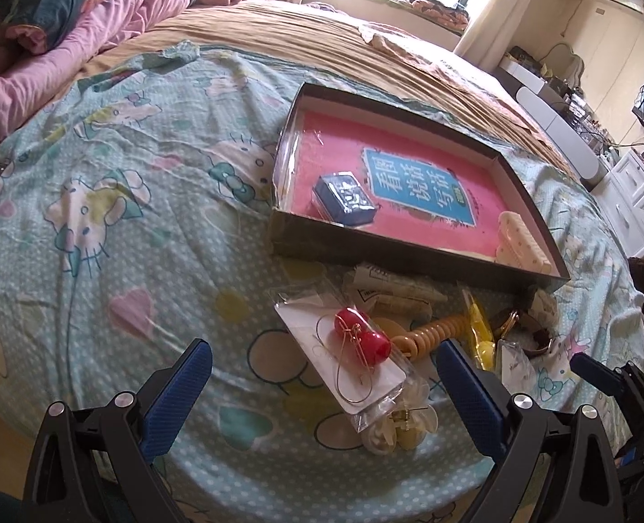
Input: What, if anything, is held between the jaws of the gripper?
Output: Nothing
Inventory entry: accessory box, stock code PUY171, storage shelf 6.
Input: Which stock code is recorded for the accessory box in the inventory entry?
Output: PUY171
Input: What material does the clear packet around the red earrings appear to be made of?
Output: Plastic
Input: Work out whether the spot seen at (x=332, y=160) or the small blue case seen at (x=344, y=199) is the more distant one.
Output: spot seen at (x=332, y=160)
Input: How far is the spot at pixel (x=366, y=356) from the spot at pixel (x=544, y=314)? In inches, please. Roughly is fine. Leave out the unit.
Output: 8
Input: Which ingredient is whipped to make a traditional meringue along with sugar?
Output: Egg whites
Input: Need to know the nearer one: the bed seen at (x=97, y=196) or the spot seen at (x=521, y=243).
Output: bed
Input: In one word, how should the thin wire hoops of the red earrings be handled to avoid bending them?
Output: Gently
